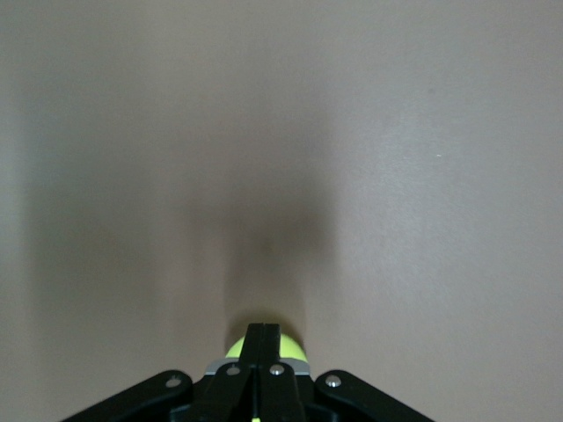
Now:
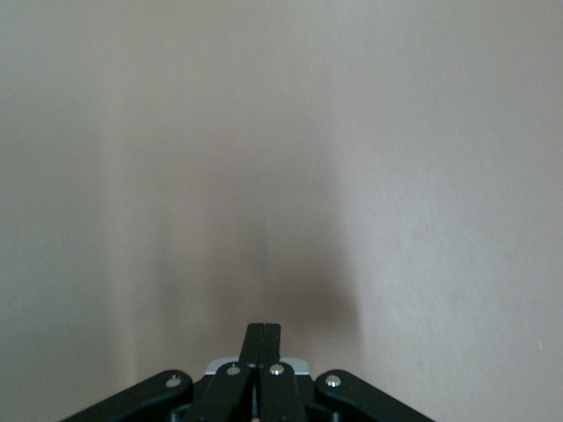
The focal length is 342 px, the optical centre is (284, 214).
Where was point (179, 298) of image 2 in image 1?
[189, 104]
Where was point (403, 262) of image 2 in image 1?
[351, 86]
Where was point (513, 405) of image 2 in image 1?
[410, 189]
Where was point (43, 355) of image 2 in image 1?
[91, 141]
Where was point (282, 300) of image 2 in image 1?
[263, 108]
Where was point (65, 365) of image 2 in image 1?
[106, 148]
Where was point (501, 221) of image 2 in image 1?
[426, 60]
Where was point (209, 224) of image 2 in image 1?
[214, 49]
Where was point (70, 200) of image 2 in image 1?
[109, 24]
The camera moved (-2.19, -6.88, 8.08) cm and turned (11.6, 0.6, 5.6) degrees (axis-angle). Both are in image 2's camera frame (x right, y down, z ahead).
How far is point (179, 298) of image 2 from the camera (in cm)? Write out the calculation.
In image 1: (189, 104)
Lens distortion: small
Corrected for the turn = (189, 104) rotated by (-11.6, -0.6, -5.6) degrees = (182, 186)
Shift in y = 186 - 298 = -112 px
Pixels from centre = 186 - 214 = -28 px
Depth = (focal length × move down - pixels from centre × move ahead) / shift = (342 × (-6.88) - (-28) × 8.08) / (-112) = (-2352.96 - (-226.24)) / (-112) = -2126.72 / (-112) = 19.0 cm
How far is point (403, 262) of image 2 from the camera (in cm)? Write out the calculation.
In image 1: (351, 86)
Lens distortion: small
Corrected for the turn = (351, 86) rotated by (-11.6, -0.6, -5.6) degrees = (335, 155)
Shift in y = 155 - 262 = -107 px
Pixels from centre = 155 - 214 = -59 px
Depth = (focal length × move down - pixels from centre × move ahead) / shift = (342 × (-6.88) - (-59) × 8.08) / (-107) = (-2352.96 - (-476.72)) / (-107) = -1876.24 / (-107) = 17.5 cm
